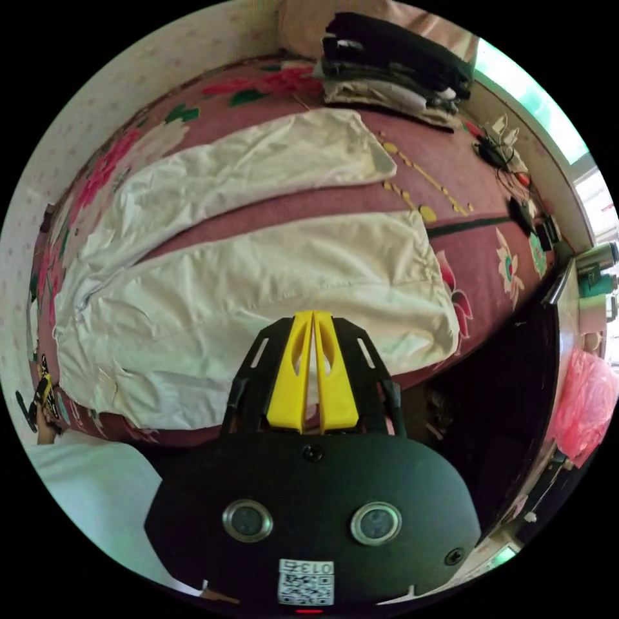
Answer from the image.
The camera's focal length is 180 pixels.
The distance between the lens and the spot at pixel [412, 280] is 9.9 inches.
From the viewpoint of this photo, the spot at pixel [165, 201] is 9.9 inches away.
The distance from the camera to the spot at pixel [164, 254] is 9.9 inches.
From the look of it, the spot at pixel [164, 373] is 9.1 inches from the camera.
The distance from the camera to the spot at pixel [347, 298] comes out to 9.3 inches.
